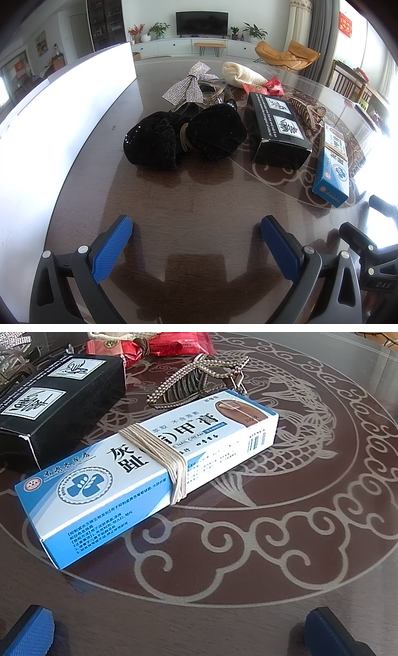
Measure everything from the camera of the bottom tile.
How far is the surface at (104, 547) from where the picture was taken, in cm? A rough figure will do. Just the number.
13

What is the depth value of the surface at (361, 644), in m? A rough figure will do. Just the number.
0.08

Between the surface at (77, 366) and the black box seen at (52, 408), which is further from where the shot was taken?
surface at (77, 366)

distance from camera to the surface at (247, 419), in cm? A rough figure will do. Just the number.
16

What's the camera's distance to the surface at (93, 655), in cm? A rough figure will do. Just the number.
10

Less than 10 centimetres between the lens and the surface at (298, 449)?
nope

